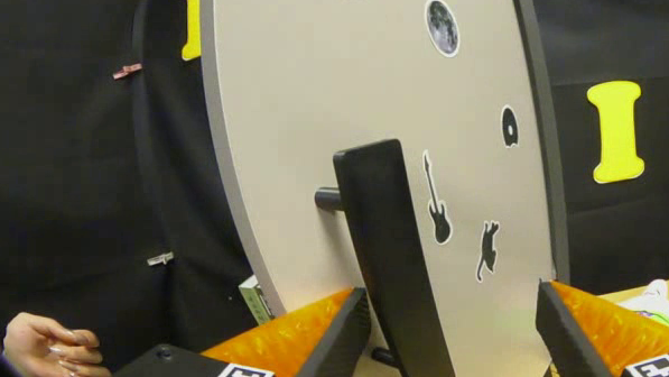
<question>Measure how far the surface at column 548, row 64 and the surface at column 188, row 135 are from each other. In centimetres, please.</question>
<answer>The distance is about 105.5 centimetres.</answer>
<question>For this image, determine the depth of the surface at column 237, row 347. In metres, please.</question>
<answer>It's about 0.113 metres away.</answer>
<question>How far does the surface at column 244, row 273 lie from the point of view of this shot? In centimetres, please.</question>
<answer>I'd estimate 113.1 centimetres.</answer>
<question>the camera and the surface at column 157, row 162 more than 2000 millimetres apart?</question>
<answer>no</answer>
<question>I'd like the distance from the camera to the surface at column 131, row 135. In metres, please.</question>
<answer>Its depth is about 1.074 metres.</answer>
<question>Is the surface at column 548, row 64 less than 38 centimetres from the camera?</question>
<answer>no</answer>
